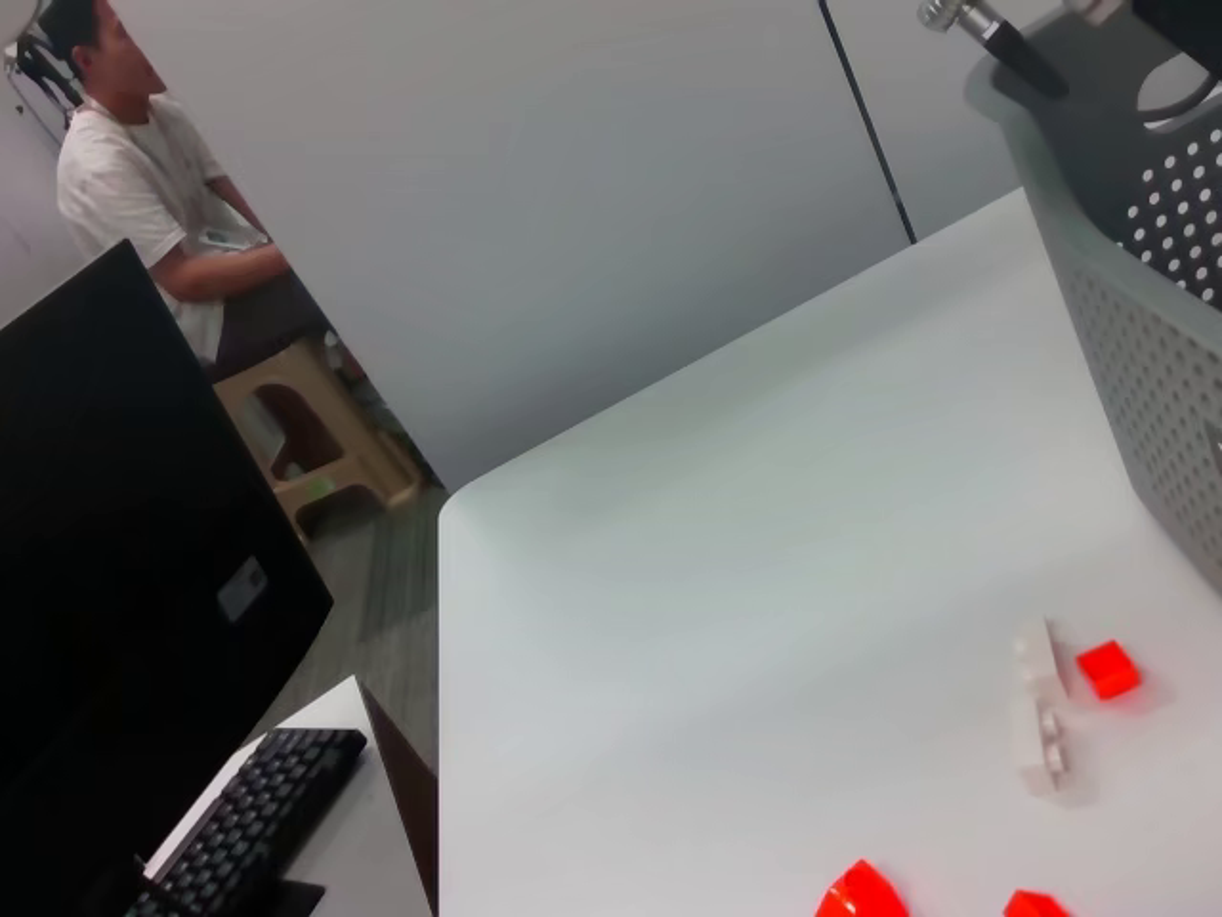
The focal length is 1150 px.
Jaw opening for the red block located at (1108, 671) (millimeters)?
approx. 17 millimeters
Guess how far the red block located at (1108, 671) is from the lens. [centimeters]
approx. 41.1 centimeters
